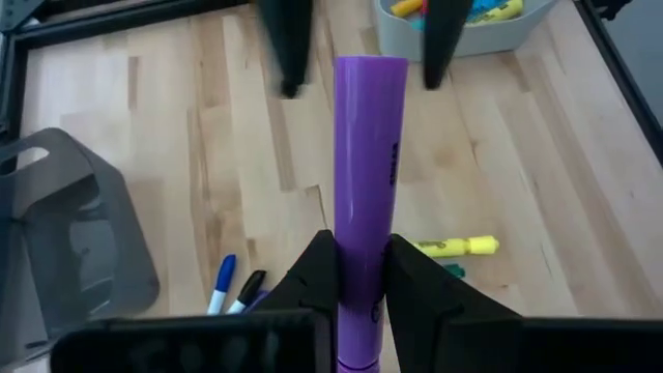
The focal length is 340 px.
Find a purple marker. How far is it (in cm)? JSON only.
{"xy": [371, 77], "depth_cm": 7.9}
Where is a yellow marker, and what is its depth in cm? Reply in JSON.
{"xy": [478, 245], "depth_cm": 32.8}
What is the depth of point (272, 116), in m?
0.40
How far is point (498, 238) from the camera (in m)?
0.34
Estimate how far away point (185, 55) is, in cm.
43.8
